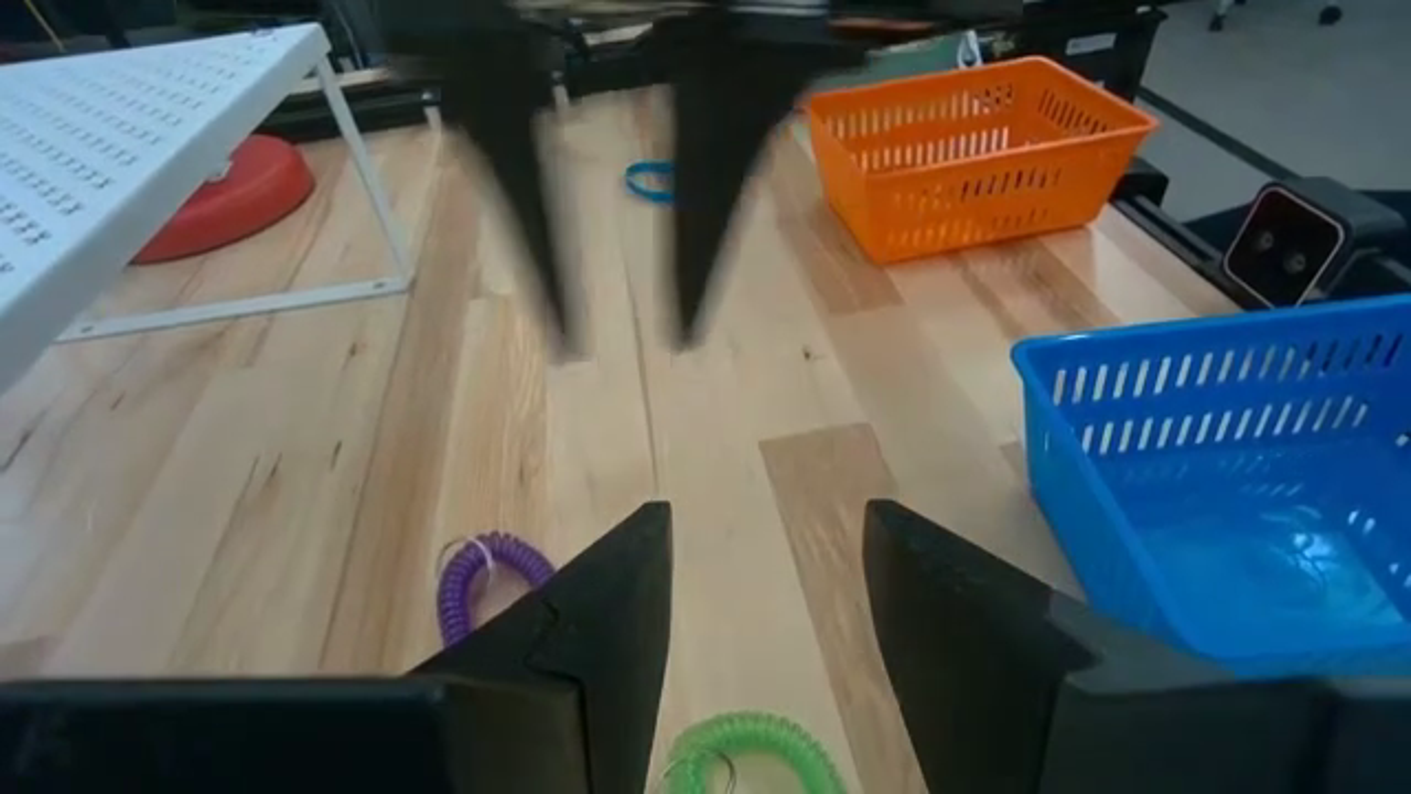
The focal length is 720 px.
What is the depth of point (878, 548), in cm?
9.8
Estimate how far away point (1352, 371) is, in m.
0.241
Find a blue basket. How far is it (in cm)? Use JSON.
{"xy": [1218, 428], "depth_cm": 25.1}
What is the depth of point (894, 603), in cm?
9.2
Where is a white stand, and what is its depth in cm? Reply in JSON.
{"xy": [124, 120], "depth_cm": 24.6}
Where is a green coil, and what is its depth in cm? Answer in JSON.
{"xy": [733, 735], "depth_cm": 20.4}
